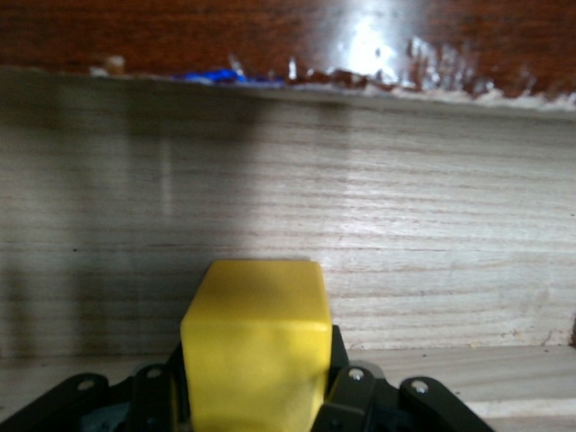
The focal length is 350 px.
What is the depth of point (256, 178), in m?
0.156
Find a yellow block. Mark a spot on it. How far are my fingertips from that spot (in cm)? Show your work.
Where the fingertips would meet: pixel (267, 344), depth ≈ 16.4 cm
Yellow block: pixel (256, 328), depth ≈ 11.3 cm
Ahead = object depth - fingertip depth = 11.3 - 16.4 = -5.1 cm
Right of the fingertips ≈ 0.0 cm
Down from the fingertips ≈ -2.4 cm
Straight-line distance = sqrt(ahead^2 + right^2 + down^2) = sqrt((-5.1)^2 + 0.0^2 + (-2.4)^2) = 5.6 cm
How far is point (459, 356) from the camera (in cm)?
17.9
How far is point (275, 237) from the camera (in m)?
0.162
